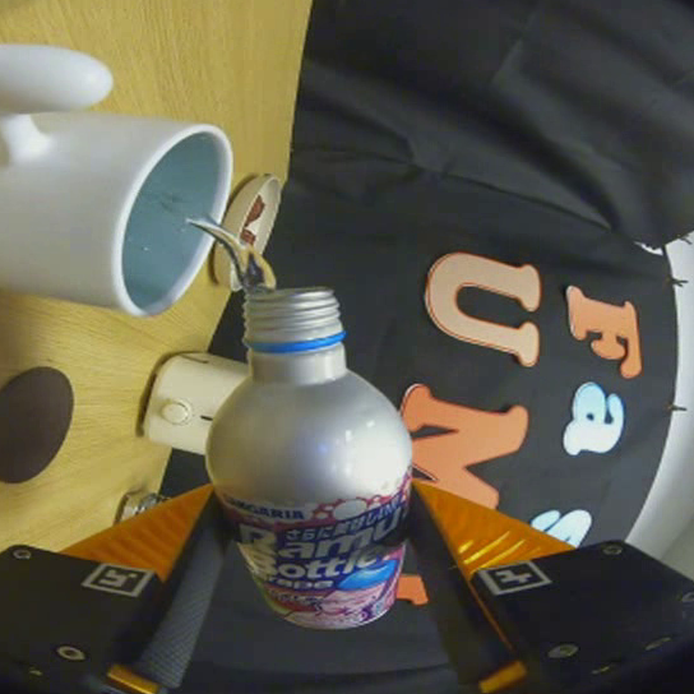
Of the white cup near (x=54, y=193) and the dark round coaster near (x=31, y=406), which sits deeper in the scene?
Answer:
That would be the dark round coaster.
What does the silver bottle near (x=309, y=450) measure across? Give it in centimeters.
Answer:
Approximately 5.8 centimeters.
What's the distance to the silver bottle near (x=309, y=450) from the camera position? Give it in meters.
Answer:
That's 0.102 meters.
